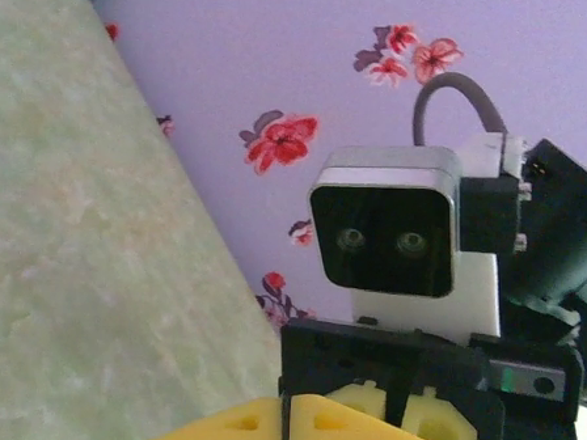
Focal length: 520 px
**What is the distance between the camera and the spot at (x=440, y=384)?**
15.1 centimeters

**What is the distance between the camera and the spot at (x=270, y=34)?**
75.7 centimeters

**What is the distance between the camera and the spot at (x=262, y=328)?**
67.8 centimeters

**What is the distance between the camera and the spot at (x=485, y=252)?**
15.7 centimeters

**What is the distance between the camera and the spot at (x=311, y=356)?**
18.2 centimeters

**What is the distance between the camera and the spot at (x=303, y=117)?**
75.2 centimeters

